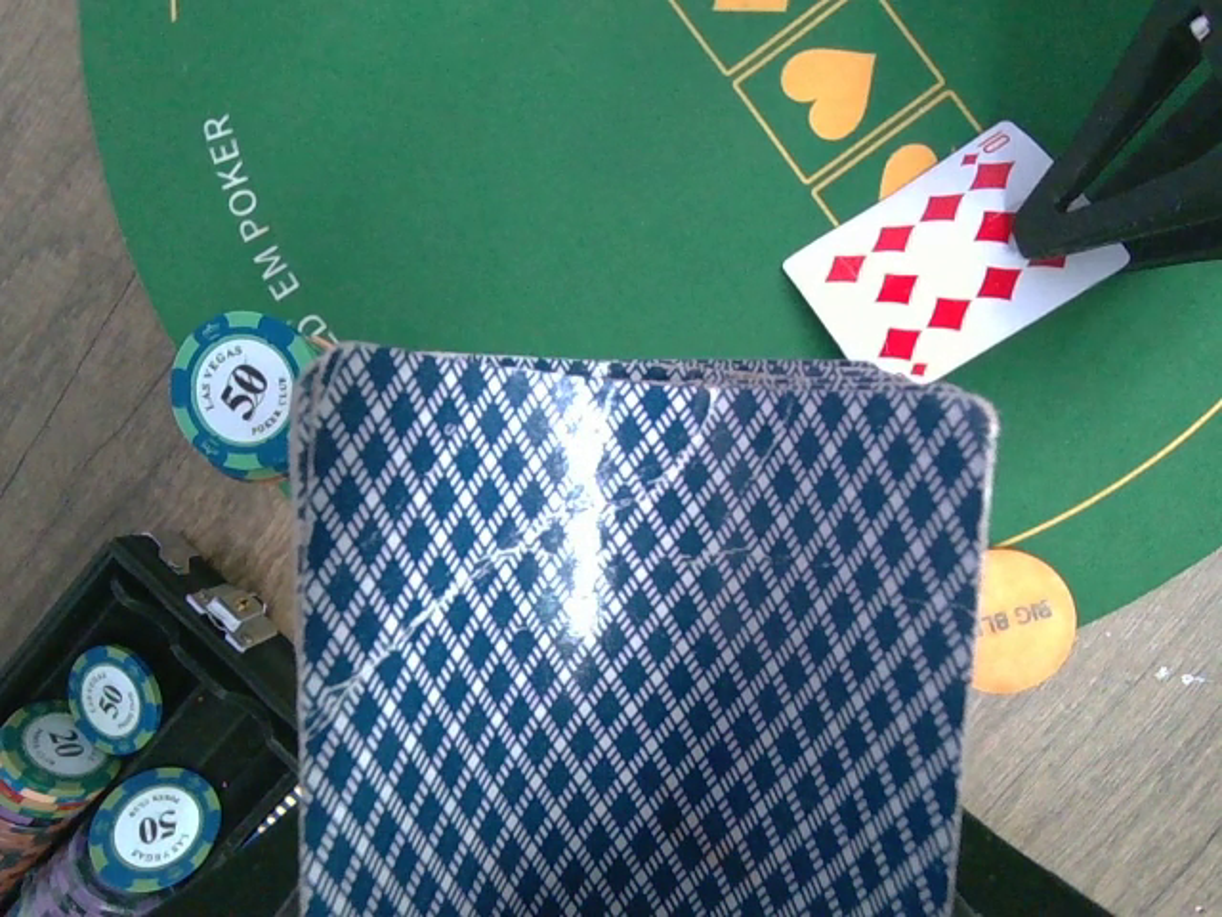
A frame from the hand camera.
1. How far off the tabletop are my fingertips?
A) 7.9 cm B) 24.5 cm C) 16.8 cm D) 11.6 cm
C
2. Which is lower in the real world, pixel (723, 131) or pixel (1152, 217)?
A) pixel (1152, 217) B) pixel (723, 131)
B
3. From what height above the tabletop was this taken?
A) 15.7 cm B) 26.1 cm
B
